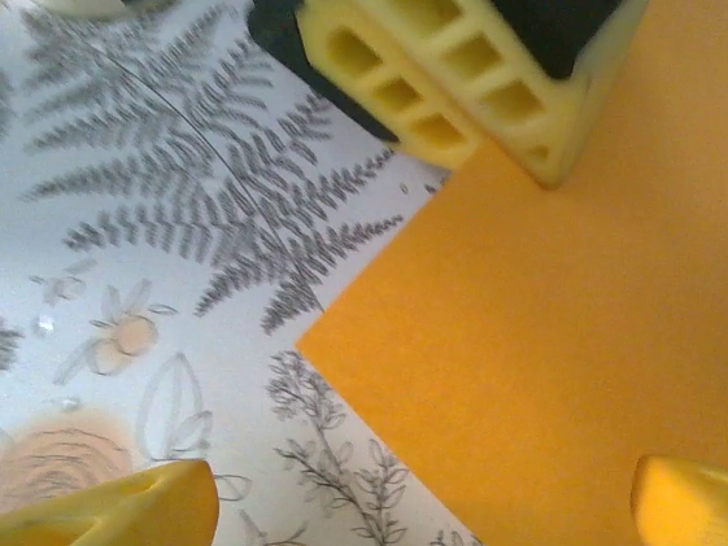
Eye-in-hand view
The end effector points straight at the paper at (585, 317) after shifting 3.5 centimetres right and 2.0 centimetres up.
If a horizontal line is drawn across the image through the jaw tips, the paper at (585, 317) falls above it.
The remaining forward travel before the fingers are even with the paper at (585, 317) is 2.7 centimetres.
